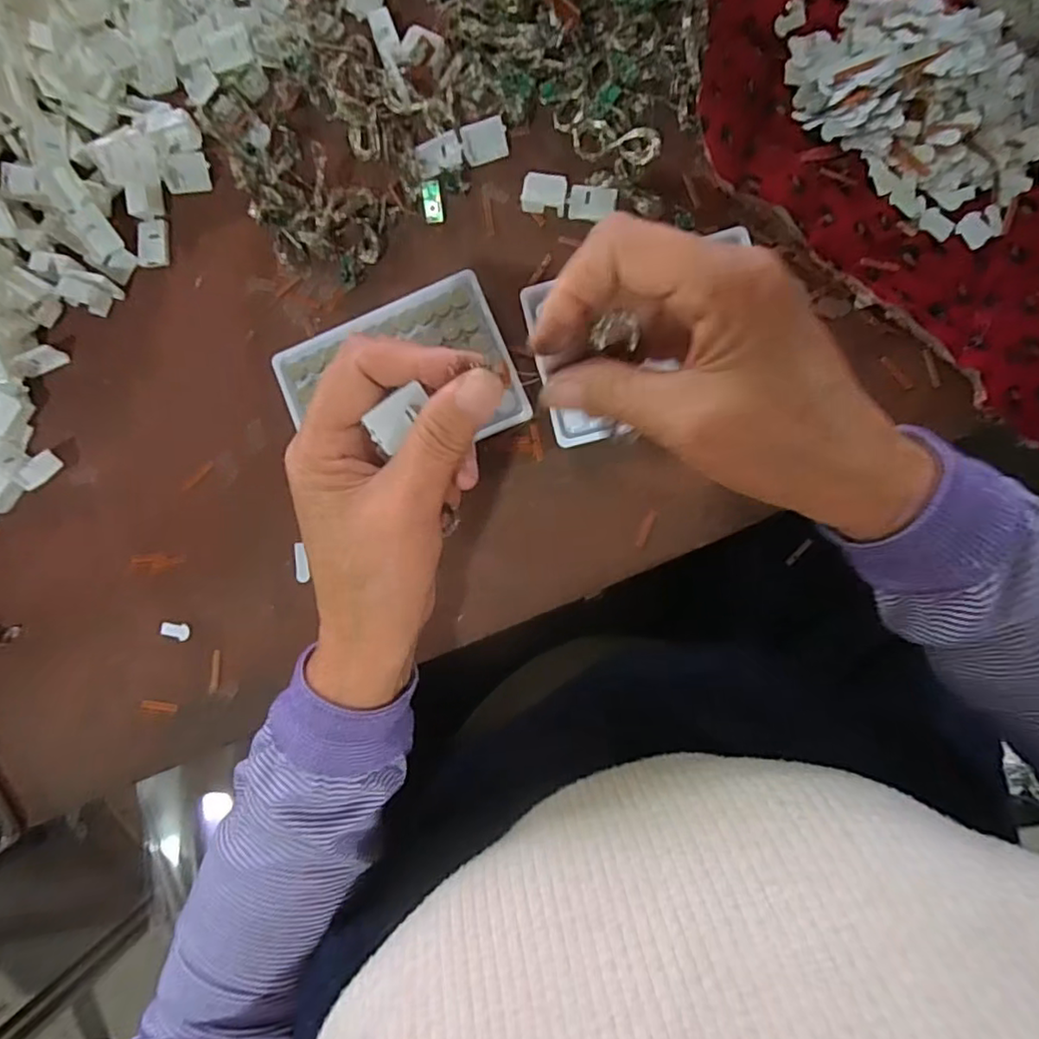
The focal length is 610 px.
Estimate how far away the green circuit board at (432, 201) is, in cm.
36.2
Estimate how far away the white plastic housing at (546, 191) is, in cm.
35.8
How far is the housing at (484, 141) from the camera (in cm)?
36.3
